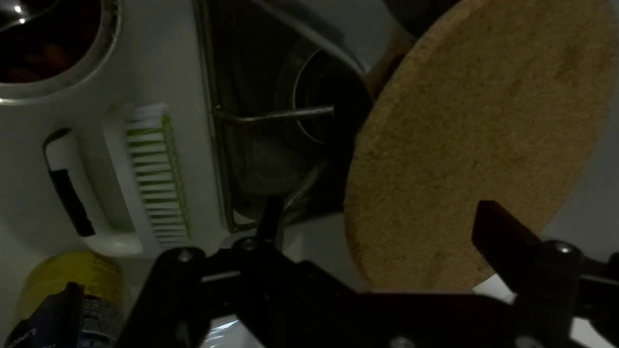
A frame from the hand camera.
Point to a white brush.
(157, 178)
